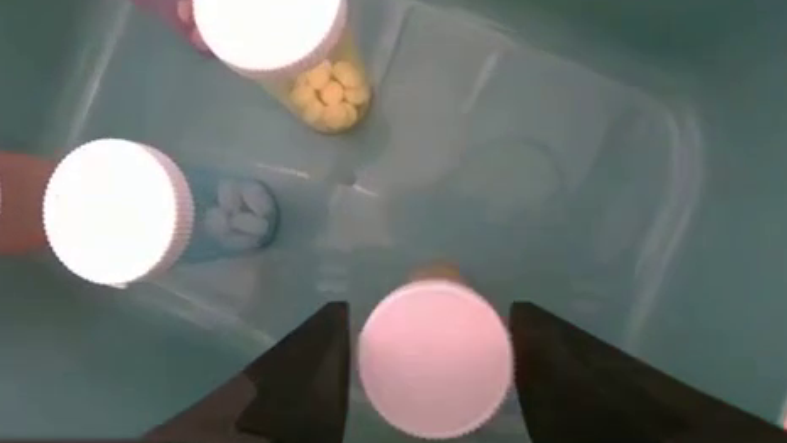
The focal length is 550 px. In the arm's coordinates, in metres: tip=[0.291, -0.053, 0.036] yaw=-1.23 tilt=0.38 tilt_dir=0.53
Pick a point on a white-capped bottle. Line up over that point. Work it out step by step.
White-capped bottle: at (433, 359)
Where the gripper would land: (433, 328)
Offset right in the image ≈ -0.001 m
Offset up in the image ≈ -0.002 m
Image right, in the arm's axes = (cos(yaw), sin(yaw)) = (cos(-1.23), sin(-1.23)) = (0.334, -0.942)
Image up, in the arm's axes = (-sin(yaw), cos(yaw)) = (0.942, 0.334)
Move = offset right × image right + offset up × image up = -0.001 × (0.334, -0.942) + (-0.002) × (0.942, 0.334) = (-0.002, 0.000) m
Goal = tip + move = (0.291, -0.053) + (-0.002, 0.000) = (0.289, -0.053) m
Distance to move = √((-0.002)² + 0.000²) = 0.002 m
Lined up before the move (within 0.02 m)? 0.002 < 0.02, so yes
